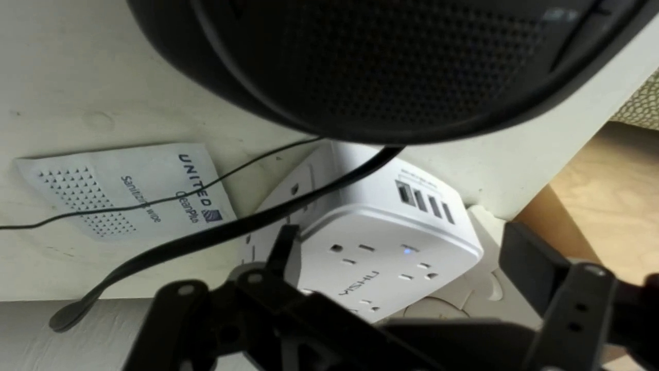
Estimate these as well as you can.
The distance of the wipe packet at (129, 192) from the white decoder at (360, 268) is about 11 cm.
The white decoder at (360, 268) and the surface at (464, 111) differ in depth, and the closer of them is the surface at (464, 111).
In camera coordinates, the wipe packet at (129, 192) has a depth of 17 cm.
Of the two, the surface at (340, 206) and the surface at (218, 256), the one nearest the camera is the surface at (340, 206).
